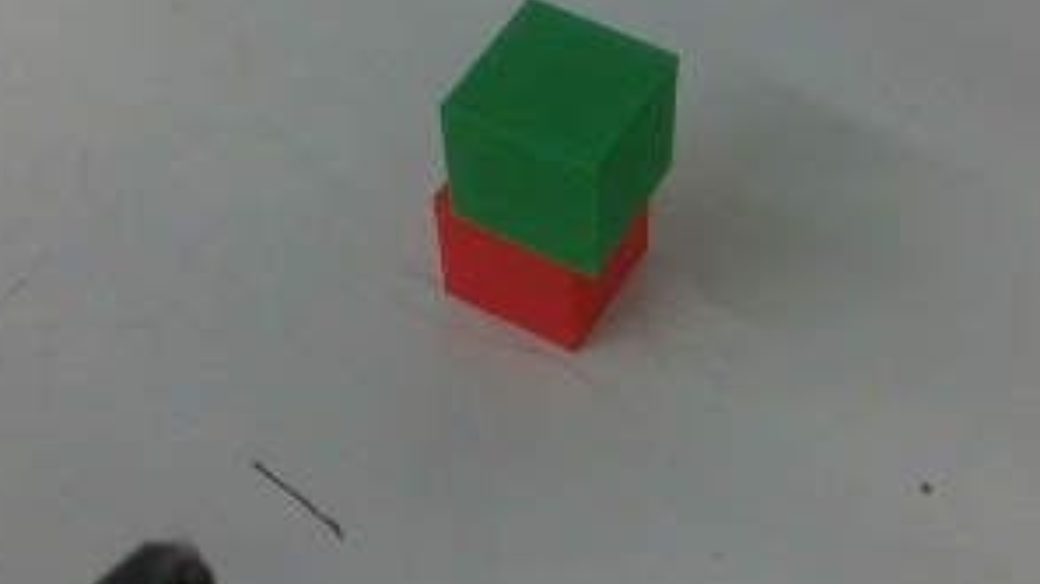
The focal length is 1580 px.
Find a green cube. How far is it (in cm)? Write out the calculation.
Pixel: (558, 106)
Opposite edges: (508, 239), (605, 25)
Size in the image = √((605 - 508)² + (239 - 25)²) = 235 px
True size ≈ 6.9 cm
Distance = focal length · true size / size in the image = 1580 · 6.9 / 235 = 46.4 cm
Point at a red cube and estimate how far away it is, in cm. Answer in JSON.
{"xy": [530, 288], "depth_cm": 49.5}
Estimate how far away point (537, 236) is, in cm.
46.8
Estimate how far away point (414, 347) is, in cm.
51.1
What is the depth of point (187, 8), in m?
0.604
